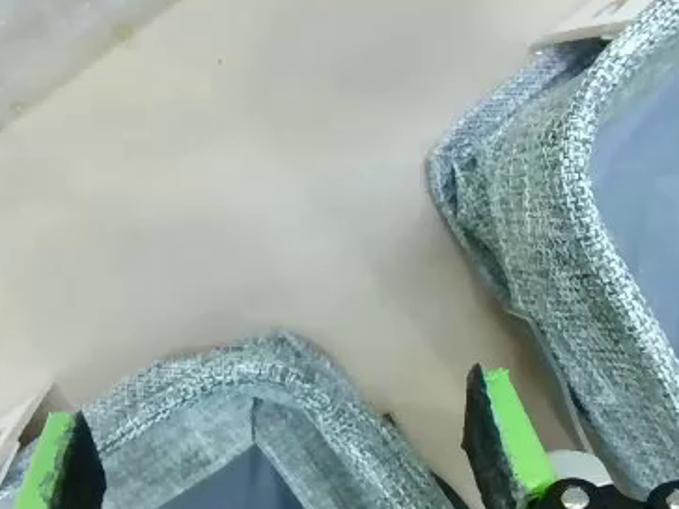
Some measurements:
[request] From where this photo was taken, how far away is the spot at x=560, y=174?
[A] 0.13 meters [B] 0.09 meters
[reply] A
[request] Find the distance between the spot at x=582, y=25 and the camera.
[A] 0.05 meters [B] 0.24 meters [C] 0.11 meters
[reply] B
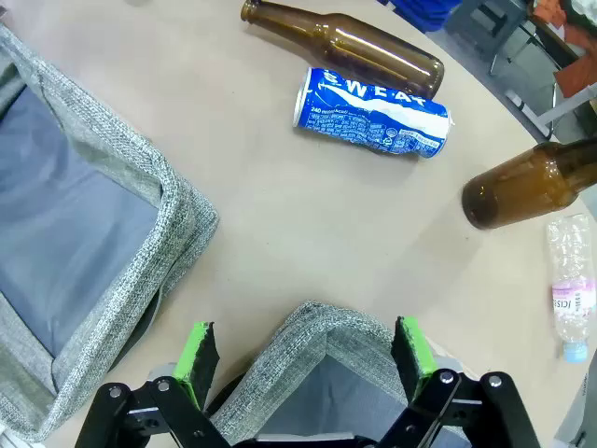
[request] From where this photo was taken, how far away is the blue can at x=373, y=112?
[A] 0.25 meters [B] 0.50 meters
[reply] A
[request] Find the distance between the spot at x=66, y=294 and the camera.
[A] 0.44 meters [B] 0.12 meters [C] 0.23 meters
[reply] C
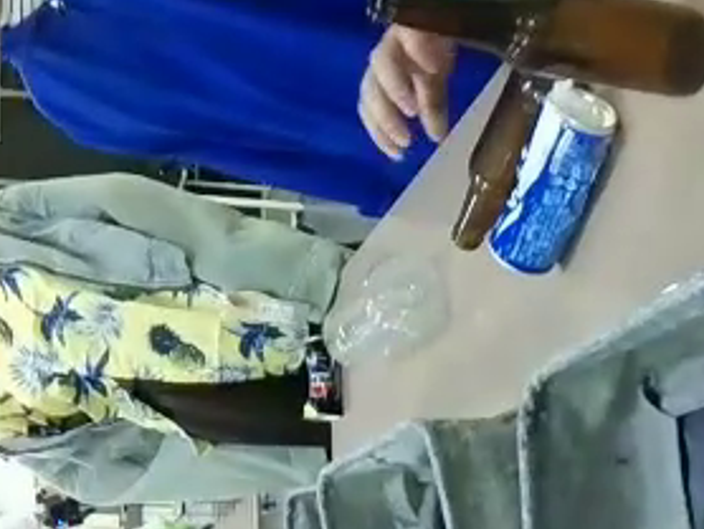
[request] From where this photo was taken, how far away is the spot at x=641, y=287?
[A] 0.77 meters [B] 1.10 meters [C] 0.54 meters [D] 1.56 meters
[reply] C
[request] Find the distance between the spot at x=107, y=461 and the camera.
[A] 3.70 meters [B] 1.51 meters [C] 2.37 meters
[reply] B
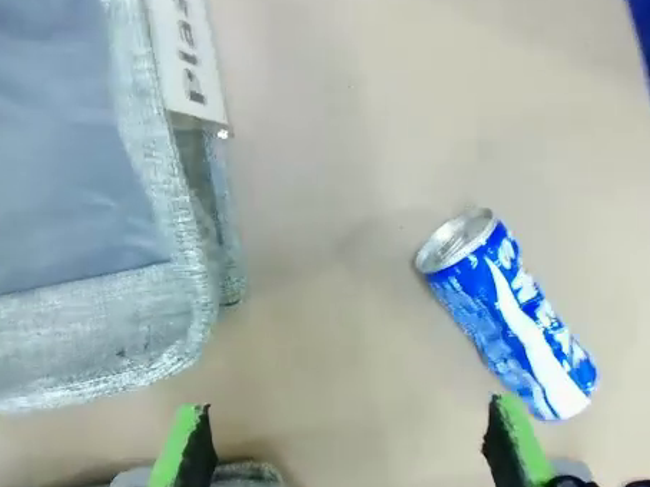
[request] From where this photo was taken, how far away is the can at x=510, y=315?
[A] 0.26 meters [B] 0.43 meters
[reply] A
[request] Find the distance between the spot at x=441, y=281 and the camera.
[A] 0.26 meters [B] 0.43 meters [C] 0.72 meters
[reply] A
